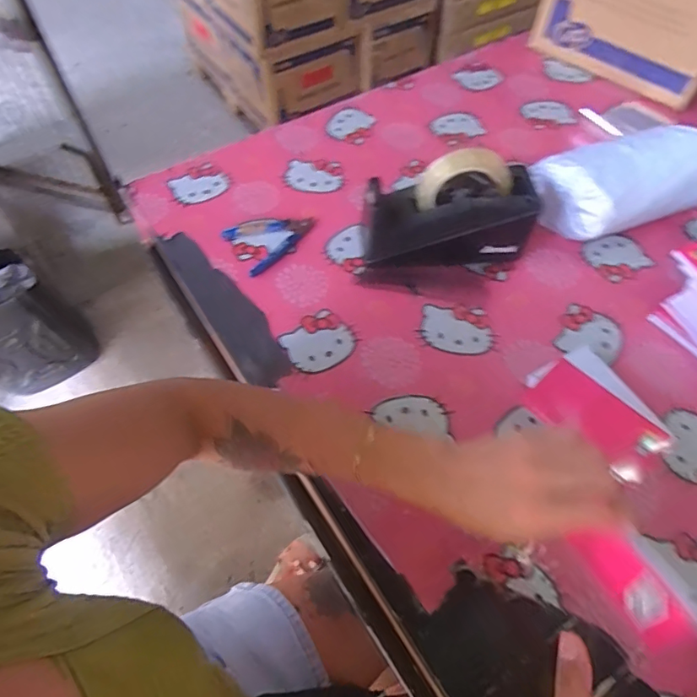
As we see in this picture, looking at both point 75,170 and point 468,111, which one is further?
point 75,170

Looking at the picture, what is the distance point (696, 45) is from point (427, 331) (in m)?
0.634

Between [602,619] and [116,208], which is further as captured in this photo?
[116,208]

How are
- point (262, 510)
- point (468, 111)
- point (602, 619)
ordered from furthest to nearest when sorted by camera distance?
point (262, 510) → point (468, 111) → point (602, 619)

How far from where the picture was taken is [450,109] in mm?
839

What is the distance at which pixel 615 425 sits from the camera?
1.650 ft

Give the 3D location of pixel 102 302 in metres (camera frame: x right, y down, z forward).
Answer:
(-0.859, -0.161, 1.751)

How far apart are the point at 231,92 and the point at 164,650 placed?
2.580 metres

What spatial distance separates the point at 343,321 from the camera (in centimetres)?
59.4

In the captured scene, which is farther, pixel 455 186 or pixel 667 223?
pixel 667 223

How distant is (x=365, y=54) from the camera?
2.104 m

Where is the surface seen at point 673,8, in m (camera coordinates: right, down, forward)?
(0.484, -0.505, 0.761)

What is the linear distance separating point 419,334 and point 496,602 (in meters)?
0.285

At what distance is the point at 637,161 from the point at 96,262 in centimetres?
173.1

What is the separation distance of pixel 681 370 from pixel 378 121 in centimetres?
56.4

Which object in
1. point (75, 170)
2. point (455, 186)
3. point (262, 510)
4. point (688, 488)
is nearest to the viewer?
point (688, 488)

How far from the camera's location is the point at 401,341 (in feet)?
1.899

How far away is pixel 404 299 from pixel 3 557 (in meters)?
0.471

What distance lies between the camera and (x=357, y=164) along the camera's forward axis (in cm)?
75.5

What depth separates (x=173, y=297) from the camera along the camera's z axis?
24.65 inches

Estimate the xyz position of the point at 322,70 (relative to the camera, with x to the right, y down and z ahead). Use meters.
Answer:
(-0.103, -1.117, 2.041)

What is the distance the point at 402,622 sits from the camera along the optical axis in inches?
16.84

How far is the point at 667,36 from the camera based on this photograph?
78.7cm
